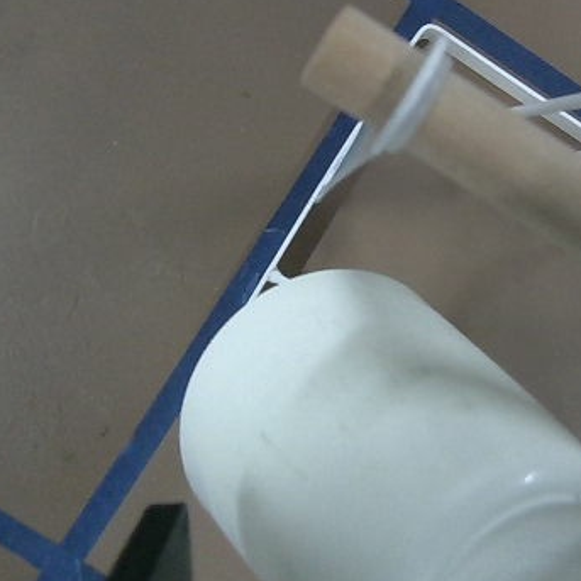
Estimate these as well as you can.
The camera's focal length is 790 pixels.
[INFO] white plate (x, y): White plate not visible.
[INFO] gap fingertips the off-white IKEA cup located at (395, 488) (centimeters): 4
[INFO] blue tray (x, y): No blue tray in this image.
